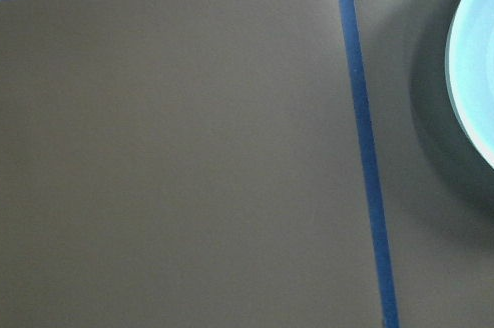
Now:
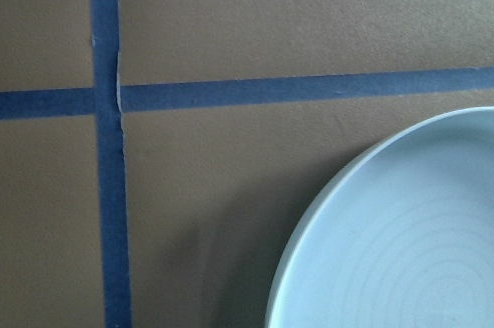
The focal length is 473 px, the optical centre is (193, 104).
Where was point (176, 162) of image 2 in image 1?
out of view
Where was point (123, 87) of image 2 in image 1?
out of view
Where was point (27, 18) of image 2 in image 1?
out of view
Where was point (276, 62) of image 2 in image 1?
out of view
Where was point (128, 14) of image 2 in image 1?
out of view
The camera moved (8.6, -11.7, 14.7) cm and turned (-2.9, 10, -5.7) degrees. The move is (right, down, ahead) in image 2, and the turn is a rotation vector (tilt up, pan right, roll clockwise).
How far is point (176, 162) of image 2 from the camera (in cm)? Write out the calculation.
Match in image 1: out of view, so can't triangulate
Depth by eye ~ 19.2 cm
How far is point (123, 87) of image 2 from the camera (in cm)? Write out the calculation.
Match in image 1: out of view, so can't triangulate
Depth by eye ~ 18.5 cm
